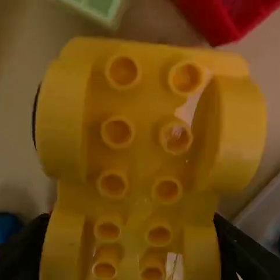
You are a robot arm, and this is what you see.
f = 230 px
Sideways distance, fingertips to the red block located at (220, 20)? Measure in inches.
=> Something like 0.9in to the right.
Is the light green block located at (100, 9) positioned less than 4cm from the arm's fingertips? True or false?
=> False
